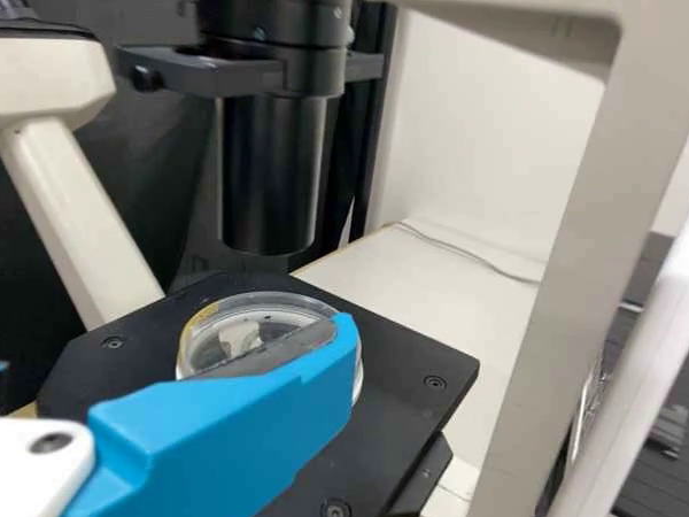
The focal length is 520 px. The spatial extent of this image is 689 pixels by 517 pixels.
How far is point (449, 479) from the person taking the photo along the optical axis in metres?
0.223

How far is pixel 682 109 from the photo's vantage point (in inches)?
5.06

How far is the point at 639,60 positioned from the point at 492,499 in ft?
0.529

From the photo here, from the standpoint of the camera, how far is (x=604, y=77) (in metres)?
0.143

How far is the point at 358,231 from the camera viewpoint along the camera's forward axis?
3.606 feet

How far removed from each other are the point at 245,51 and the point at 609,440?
0.730ft

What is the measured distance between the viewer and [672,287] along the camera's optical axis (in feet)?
0.676

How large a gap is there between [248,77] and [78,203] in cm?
18.5

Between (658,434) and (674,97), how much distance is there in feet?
0.820

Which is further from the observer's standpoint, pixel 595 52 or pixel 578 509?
pixel 578 509

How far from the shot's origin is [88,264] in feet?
1.039

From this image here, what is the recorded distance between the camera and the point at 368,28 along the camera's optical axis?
933 mm

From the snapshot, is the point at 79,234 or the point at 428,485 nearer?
the point at 428,485

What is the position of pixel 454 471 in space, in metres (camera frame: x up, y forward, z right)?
(-0.094, 0.229, 0.048)

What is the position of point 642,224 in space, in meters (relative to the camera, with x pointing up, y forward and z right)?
(0.009, 0.143, 0.082)

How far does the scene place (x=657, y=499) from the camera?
0.264 m

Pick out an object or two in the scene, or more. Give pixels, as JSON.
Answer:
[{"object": "stage", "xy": [392, 383]}, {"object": "clear petri dish", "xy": [239, 325]}]
